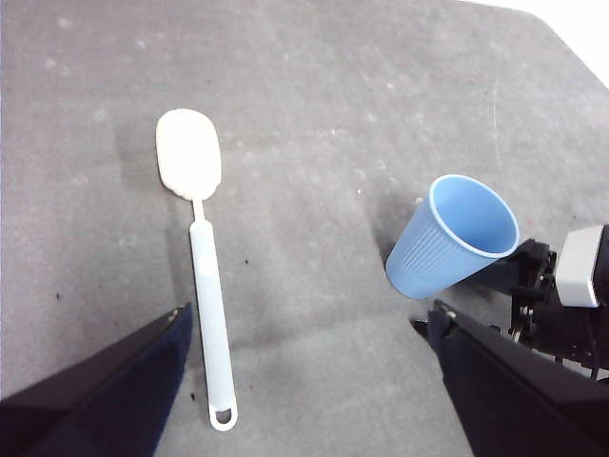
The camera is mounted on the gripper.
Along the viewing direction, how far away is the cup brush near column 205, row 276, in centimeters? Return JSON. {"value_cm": 34.8}
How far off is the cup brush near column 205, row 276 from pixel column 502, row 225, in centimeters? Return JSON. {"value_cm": 25.4}
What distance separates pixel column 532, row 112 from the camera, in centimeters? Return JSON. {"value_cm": 71.1}
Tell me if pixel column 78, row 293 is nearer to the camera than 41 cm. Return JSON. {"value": true}
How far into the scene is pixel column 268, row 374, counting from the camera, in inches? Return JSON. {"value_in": 13.2}
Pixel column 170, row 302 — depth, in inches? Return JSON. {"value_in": 13.4}
